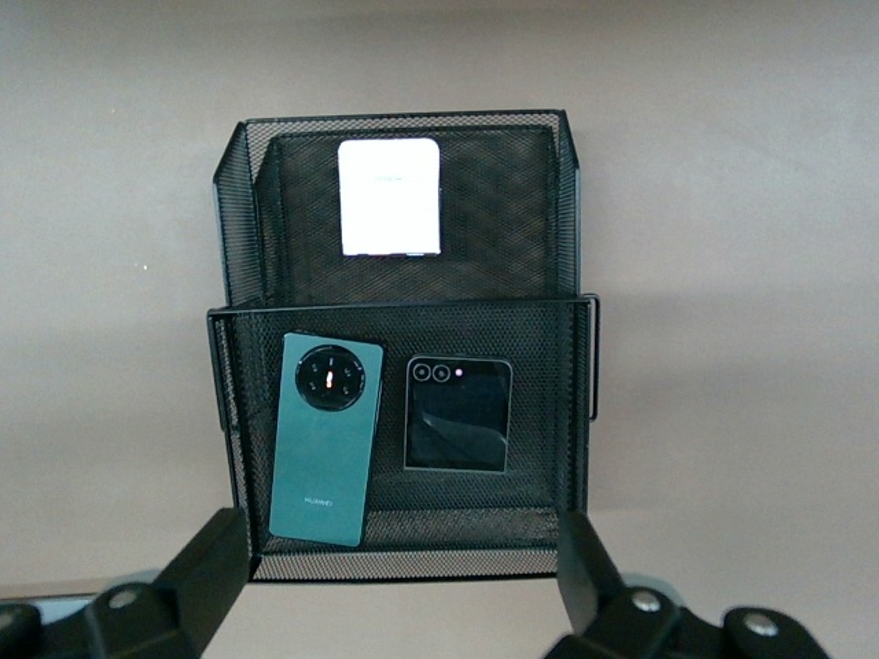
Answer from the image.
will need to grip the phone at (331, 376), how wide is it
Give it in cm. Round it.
About 7 cm
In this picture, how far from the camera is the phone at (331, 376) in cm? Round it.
About 37 cm
